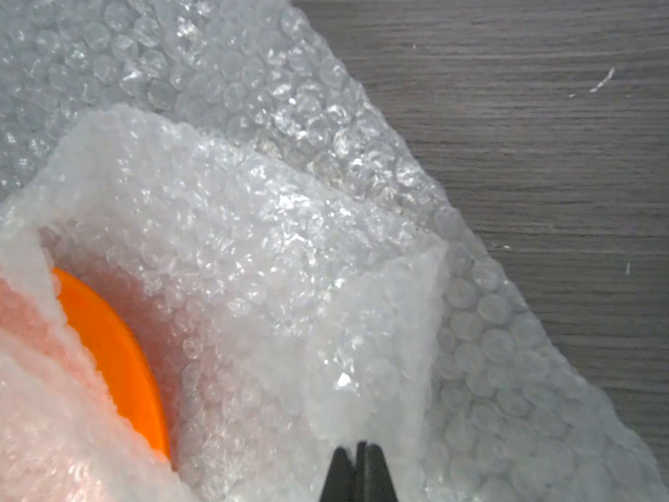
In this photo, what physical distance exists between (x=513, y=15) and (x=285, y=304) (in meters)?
0.138

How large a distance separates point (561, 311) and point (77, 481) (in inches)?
6.70

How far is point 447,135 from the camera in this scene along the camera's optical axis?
15.1 cm

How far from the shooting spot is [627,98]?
0.445ft

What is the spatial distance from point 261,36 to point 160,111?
0.045 meters

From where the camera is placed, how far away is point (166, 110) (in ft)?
0.483

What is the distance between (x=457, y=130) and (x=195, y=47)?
102 millimetres

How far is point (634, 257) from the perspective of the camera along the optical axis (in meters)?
0.131

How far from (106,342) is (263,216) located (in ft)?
0.224

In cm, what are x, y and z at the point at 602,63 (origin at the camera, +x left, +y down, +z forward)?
(-10.3, -6.7, 13.9)

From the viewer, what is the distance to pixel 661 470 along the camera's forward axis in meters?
0.124

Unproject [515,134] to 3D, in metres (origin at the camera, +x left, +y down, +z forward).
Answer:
(-0.071, -0.043, 0.144)

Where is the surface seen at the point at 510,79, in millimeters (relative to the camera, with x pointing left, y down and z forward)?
(-70, -63, 147)

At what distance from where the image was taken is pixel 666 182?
5.12 inches

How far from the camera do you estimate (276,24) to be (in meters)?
0.141

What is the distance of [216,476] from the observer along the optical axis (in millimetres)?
139

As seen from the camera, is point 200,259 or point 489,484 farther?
point 200,259

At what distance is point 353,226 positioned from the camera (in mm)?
133

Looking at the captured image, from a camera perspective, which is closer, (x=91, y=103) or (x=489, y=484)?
(x=489, y=484)

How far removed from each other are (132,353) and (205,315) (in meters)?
0.027

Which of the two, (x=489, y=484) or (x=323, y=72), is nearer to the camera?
(x=489, y=484)
